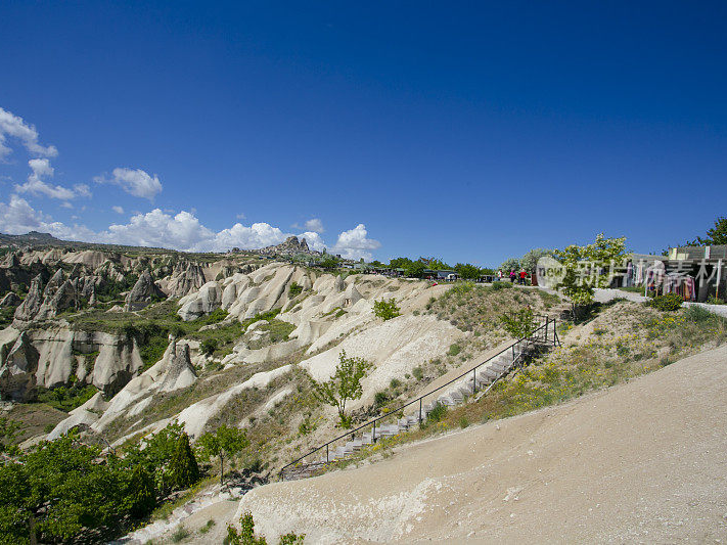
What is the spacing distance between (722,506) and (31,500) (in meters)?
18.7

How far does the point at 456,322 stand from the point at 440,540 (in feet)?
52.9

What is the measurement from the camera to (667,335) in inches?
512

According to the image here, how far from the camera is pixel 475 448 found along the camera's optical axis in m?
9.19

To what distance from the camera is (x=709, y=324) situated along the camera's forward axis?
41.4 feet

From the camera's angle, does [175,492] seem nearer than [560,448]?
No

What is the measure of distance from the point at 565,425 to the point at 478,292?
16.6 meters

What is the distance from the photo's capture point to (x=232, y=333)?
51.9m

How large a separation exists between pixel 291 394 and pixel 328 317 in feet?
67.9

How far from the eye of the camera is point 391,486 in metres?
9.05

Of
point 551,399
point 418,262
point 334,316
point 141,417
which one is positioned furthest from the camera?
point 418,262

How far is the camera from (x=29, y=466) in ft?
42.1

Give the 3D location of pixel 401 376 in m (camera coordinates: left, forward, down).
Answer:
(-2.07, 19.76, 5.84)

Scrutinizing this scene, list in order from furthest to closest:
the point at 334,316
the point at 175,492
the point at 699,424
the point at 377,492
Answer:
the point at 334,316 → the point at 175,492 → the point at 377,492 → the point at 699,424

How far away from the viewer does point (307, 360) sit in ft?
85.5

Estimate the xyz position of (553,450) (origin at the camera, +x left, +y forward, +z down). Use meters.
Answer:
(-4.21, 7.98, 3.96)

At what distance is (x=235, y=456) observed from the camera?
18.0m

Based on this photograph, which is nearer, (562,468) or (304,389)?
(562,468)

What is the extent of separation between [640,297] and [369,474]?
54.2ft

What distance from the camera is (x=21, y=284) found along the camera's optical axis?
72.6 metres

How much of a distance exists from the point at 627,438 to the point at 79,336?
50673mm

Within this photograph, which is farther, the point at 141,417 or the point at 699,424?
the point at 141,417

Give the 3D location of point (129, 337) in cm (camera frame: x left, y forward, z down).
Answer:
(2854, 4230, 805)
